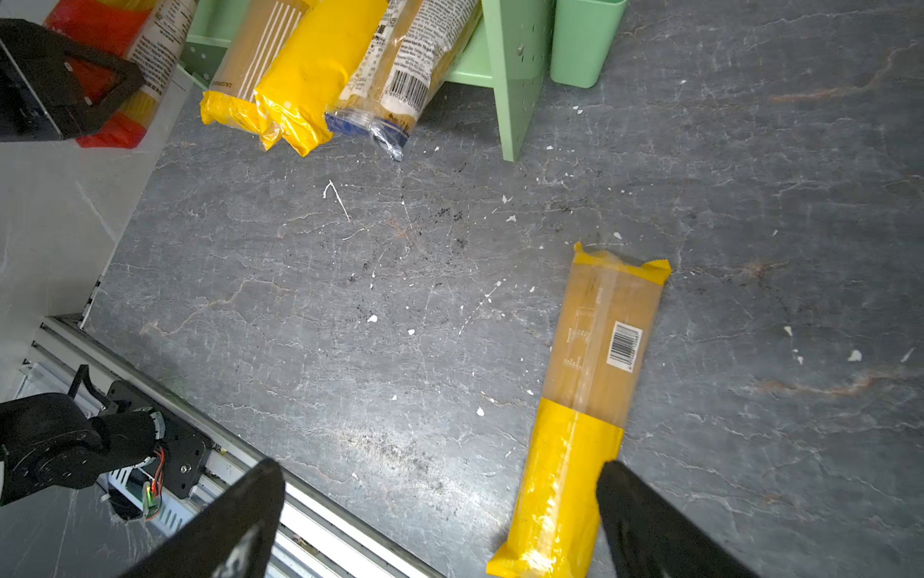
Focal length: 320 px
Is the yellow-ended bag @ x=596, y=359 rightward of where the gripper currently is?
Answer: yes
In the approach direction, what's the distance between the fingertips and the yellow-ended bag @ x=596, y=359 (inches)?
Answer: about 6.8 inches
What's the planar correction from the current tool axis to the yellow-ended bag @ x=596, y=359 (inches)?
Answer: 5.3 inches right and 3.7 inches down
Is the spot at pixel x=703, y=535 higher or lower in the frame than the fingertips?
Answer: lower
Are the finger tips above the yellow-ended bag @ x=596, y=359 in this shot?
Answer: no
